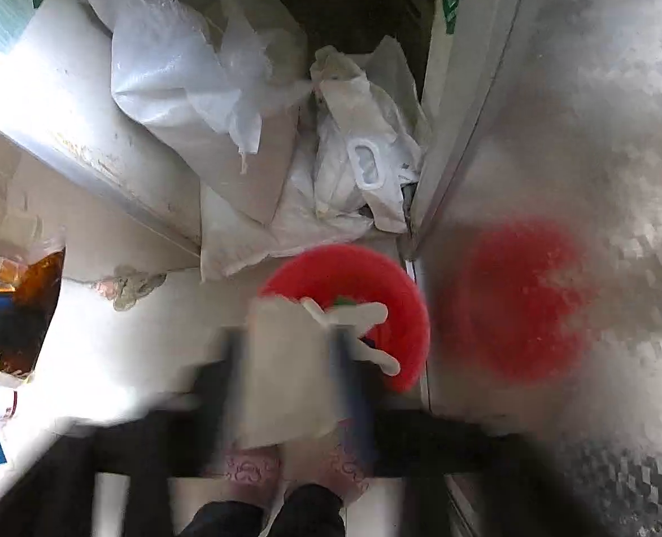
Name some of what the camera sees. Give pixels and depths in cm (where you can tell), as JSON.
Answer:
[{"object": "white disposable glove", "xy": [279, 388], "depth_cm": 10.0}, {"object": "red bin", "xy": [375, 269]}, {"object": "sachet", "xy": [44, 309]}]

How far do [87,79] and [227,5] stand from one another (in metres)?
0.151

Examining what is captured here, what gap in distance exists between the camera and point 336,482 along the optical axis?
1.537 feet

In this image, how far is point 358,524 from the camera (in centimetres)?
50.6

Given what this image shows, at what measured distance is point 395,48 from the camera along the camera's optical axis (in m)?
0.271

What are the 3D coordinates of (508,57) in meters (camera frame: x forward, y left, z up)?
(0.118, -0.083, 0.091)

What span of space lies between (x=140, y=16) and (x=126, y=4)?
0.022m

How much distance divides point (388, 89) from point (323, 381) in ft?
0.936

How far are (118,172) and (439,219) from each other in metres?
0.325

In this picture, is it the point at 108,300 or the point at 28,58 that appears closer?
the point at 28,58

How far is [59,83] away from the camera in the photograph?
18.9 centimetres

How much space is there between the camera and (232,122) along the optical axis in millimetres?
256

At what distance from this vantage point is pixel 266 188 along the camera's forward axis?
1.347ft

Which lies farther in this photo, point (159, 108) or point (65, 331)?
point (65, 331)

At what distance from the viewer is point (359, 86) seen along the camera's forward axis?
282 mm

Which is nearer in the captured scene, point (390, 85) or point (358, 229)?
point (390, 85)

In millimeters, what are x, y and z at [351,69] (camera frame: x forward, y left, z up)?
(279, -24, 181)

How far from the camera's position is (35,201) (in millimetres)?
238
